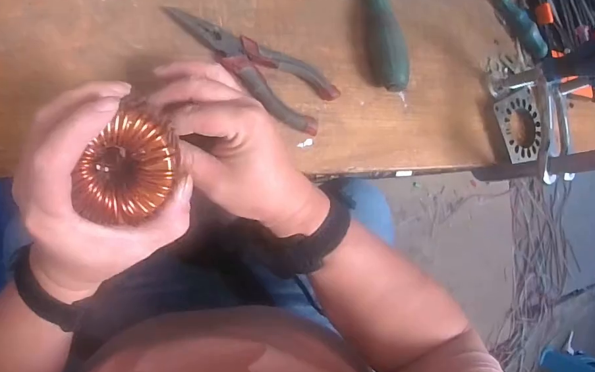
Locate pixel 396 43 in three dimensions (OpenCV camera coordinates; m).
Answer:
(0.092, -0.122, 0.339)

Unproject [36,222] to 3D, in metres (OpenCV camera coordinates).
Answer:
(-0.115, 0.019, 0.155)

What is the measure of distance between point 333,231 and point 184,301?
238 millimetres

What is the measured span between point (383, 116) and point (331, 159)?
6.6 cm

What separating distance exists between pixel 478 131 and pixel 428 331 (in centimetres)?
20.9

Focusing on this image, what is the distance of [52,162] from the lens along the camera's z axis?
0.143 meters

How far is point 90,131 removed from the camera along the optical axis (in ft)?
0.496

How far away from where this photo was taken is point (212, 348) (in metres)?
0.302

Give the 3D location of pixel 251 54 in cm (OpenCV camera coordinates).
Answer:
(-3.5, -10.5, 31.5)

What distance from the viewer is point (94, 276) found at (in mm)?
203

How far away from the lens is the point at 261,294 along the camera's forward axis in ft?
1.560

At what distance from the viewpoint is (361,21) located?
0.359 m

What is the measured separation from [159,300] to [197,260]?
0.236 ft

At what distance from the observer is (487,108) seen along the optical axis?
1.320 ft

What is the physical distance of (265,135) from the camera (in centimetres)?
25.7

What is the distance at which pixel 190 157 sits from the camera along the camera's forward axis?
25.5 cm

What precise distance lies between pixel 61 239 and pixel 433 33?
0.385m

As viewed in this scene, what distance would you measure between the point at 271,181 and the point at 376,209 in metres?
0.367

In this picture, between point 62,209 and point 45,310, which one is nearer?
point 62,209
